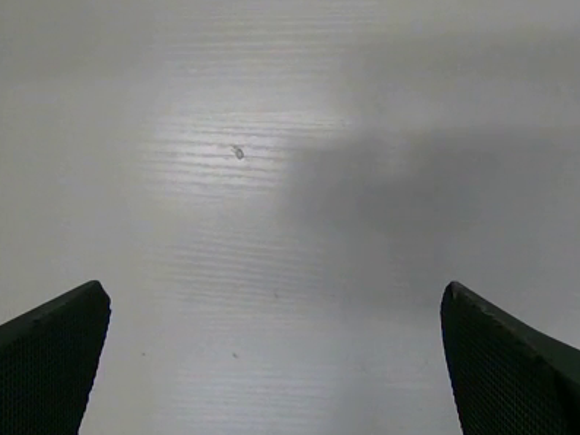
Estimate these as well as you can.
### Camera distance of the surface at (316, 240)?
It's roughly 314 millimetres from the lens.

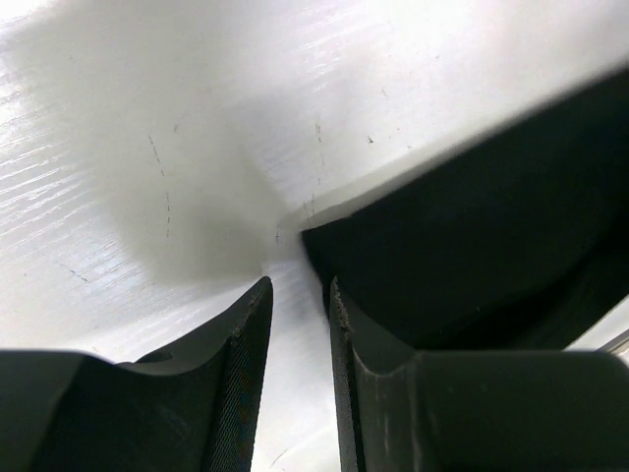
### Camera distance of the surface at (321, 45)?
It's roughly 120 millimetres from the lens.

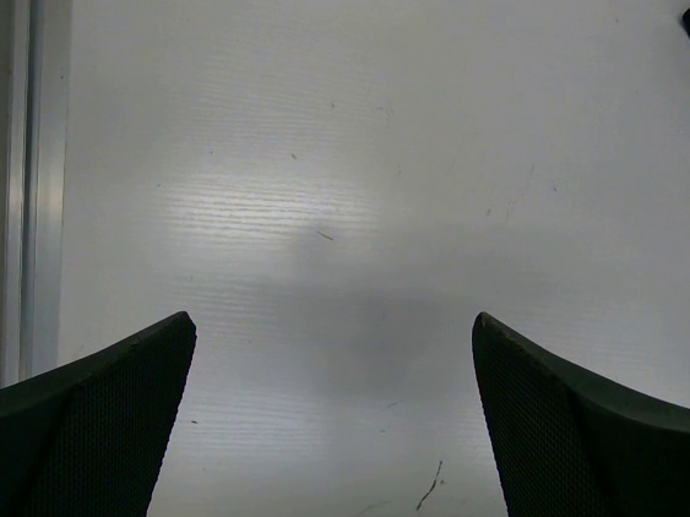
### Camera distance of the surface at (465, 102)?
It's roughly 332 millimetres from the lens.

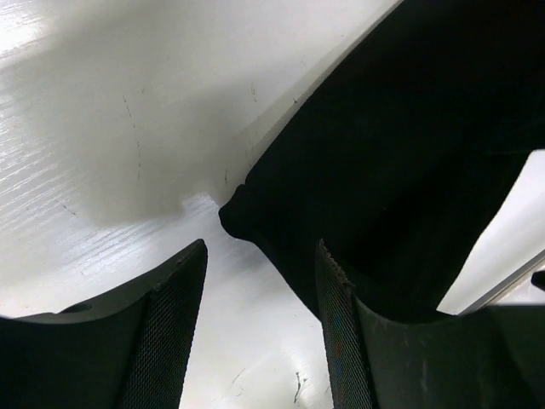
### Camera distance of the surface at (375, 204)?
It's roughly 195 millimetres from the lens.

